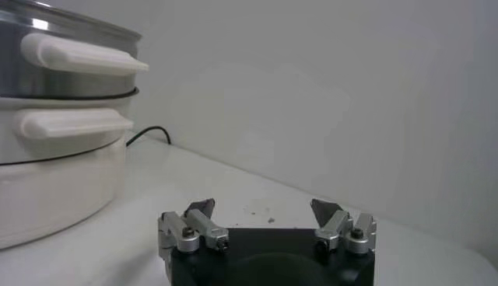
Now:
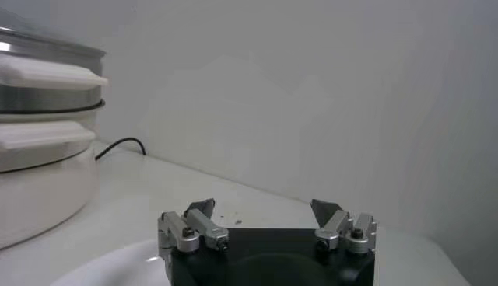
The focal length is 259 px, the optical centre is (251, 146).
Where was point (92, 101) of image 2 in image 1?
[128, 88]
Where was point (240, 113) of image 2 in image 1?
[271, 105]
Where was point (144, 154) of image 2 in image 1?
[169, 143]
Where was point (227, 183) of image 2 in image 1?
[255, 178]
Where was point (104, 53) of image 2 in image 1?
[140, 36]
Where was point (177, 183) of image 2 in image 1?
[205, 175]
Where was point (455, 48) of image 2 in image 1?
out of view
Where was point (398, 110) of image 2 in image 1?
[448, 108]
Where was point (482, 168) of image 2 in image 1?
out of view
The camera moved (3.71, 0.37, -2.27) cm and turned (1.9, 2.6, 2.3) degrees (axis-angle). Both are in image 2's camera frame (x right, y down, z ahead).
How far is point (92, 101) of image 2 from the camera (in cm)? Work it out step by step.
In image 1: (128, 88)
Lens distortion: small
With the camera's turn undone = (128, 88) rotated by (-1.9, -2.6, -2.3) degrees = (112, 101)
Shift in x = 112 - 92 = 20 px
Pixels from centre = 112 - 251 = -139 px
Depth = (focal length · move right - pixels from centre · move ahead) / shift = (259 · 3.71 - (-139) · (-2.27)) / 20 = (960.89 - 315.53) / 20 = 645.36 / 20 = 32.3 cm
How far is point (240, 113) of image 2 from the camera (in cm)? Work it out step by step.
In image 1: (271, 105)
Lens distortion: small
With the camera's turn undone = (271, 105) rotated by (-1.9, -2.6, -2.3) degrees = (258, 113)
Shift in x = 258 - 240 = 18 px
Pixels from centre = 258 - 251 = 7 px
Depth = (focal length · move right - pixels from centre · move ahead) / shift = (259 · 3.71 - 7 · (-2.27)) / 18 = (960.89 - (-15.89)) / 18 = 976.78 / 18 = 54.3 cm
